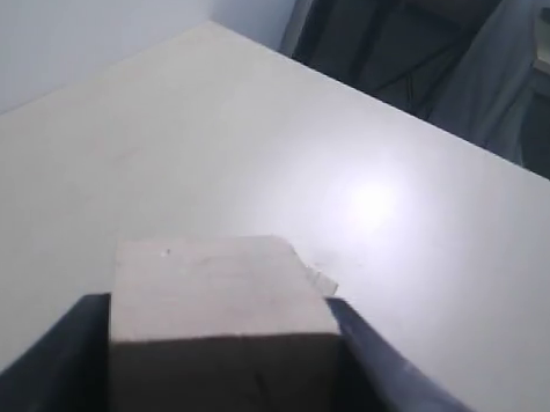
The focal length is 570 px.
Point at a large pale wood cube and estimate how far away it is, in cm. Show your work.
Location: (224, 333)
Edge pixels: (110, 363), (335, 363)
Apparent span = 335 - 110 = 225 px
Real span ≈ 3.9 cm
Depth = focal length * real span / apparent span = 570 * 3.9 / 225 = 9.9 cm
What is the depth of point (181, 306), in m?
0.104
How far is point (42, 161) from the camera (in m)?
0.603
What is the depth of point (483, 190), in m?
0.808
